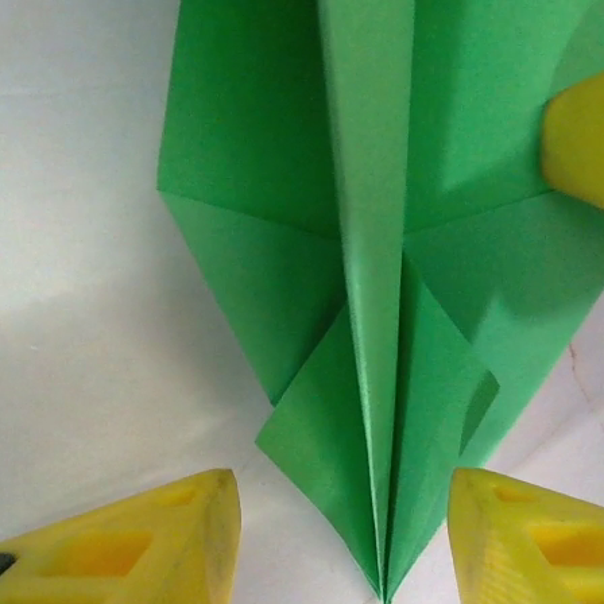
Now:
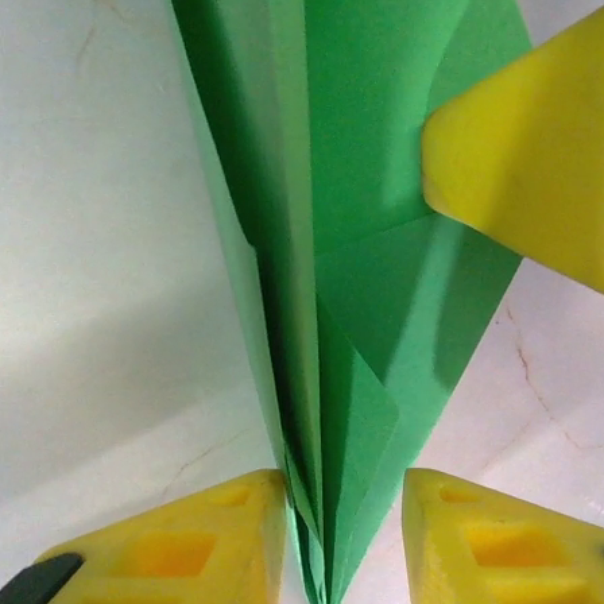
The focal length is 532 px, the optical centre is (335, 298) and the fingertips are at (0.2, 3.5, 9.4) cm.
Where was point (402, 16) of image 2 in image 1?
out of view
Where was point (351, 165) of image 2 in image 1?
[458, 144]
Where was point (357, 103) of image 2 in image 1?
[471, 81]
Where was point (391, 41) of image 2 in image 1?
[516, 18]
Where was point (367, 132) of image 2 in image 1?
[479, 111]
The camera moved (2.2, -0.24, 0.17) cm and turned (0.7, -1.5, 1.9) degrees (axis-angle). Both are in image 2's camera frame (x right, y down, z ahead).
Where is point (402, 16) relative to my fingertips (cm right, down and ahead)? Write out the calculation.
In image 1: out of view, so can't triangulate
Depth by eye ≈ 7.8 cm
Right of the camera = (x - centre x) × depth / focal length = (402 - 335) × 7.8 / 532 = 1.0 cm
Down from the camera = (y - centre y) × depth / focal length = (16 - 298) × 7.8 / 532 = -4.1 cm
Offset = (right, down, depth) - fingertips = (1.0, -4.1, 7.8) - (0.2, 3.5, 9.4) = (0.8, -7.6, -1.6) cm
Between the fingers? no
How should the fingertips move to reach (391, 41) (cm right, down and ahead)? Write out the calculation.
In image 1: (516, 18)
Lens distortion: small
With the camera's turn undone = (516, 18) rotated by (-0.7, 1.5, -1.9) degrees = (521, 18)
Disparity in x = 521 - 391 = 130 px
Pixels from centre = 521 - 335 = 186 px
Depth = (focal length × move right - pixels from centre × move ahead) / disparity = (532 × 2.2 - 186 × 0.17) / 130 = (1170.4 - 31.62) / 130 = 1138.78 / 130 = 8.8 cm
Right of the camera = (x - centre x) × depth / focal length = (391 - 335) × 8.8 / 532 = 0.9 cm
Down from the camera = (y - centre y) × depth / focal length = (41 - 298) × 8.8 / 532 = -4.3 cm
Offset = (right, down, depth) - fingertips = (0.9, -4.3, 8.8) - (0.2, 3.5, 9.4) = (0.7, -7.8, -0.6) cm
Between the fingers? no
